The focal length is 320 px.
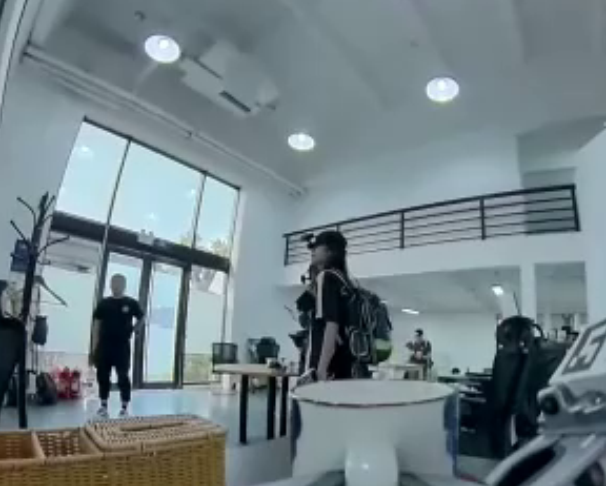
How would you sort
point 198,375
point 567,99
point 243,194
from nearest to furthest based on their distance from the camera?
1. point 567,99
2. point 198,375
3. point 243,194

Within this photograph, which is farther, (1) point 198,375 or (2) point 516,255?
(1) point 198,375

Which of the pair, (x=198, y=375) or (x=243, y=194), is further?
(x=243, y=194)

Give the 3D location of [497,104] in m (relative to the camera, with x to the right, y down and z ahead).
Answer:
(3.115, -2.489, 4.664)

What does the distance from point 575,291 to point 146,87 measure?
23.819 feet

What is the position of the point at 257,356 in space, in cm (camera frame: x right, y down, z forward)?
(-88.9, 208.1, 567.7)

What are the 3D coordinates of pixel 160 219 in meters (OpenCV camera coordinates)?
(-2.562, -0.471, 5.758)

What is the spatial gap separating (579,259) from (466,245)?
169.9 cm

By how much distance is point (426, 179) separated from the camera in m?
5.424

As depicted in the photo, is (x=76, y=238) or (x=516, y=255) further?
(x=76, y=238)

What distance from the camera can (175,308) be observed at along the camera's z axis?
18.572 ft

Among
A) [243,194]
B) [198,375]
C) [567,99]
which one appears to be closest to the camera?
[567,99]

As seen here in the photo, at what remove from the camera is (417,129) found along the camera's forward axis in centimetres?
565.6

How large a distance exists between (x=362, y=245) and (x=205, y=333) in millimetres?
3387

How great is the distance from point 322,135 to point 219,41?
2.576 meters

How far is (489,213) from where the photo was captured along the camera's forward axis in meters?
4.448

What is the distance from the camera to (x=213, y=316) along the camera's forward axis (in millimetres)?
5954

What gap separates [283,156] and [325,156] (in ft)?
2.964

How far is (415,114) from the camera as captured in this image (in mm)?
5430

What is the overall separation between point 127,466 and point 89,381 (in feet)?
16.765

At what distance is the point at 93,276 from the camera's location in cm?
477.3

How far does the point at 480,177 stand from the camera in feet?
15.640

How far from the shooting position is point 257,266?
21.639 ft
